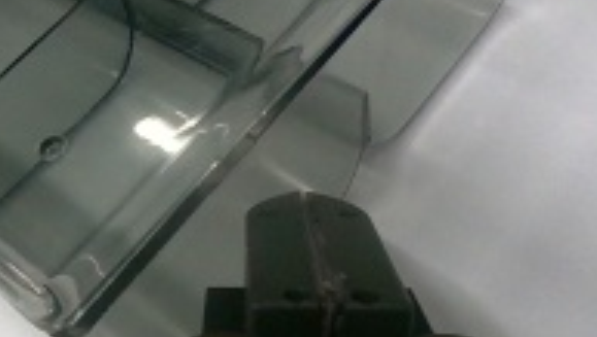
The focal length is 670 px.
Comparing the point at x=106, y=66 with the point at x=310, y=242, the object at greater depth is the point at x=106, y=66.
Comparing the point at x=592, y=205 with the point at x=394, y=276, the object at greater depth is the point at x=592, y=205.
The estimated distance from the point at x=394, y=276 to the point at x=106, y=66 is 102 mm.
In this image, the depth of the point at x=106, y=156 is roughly 144 mm.
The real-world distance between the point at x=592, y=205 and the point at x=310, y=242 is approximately 66 mm.
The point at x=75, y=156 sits 145 mm from the camera.
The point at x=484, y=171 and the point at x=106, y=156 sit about 78 mm from each other.
